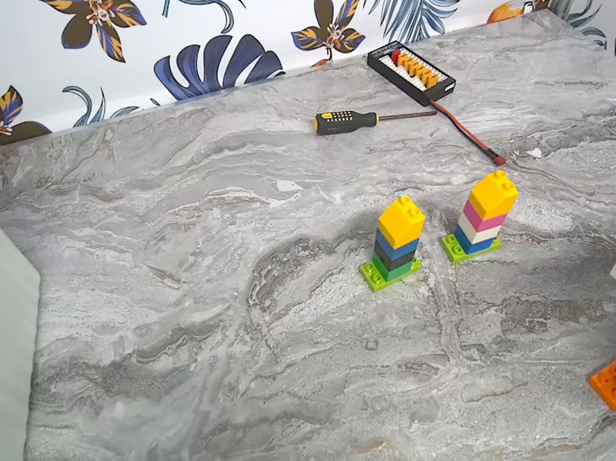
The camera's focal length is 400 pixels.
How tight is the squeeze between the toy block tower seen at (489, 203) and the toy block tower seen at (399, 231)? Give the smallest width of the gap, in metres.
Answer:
~0.04 m.
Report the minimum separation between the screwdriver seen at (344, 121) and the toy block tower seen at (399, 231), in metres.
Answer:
~0.22 m.
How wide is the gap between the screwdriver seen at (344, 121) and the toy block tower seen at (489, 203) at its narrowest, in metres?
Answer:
~0.20 m.
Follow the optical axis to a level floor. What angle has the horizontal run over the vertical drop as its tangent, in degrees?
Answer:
~40°.
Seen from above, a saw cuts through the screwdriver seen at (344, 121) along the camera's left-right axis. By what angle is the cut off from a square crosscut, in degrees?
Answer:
~89°.
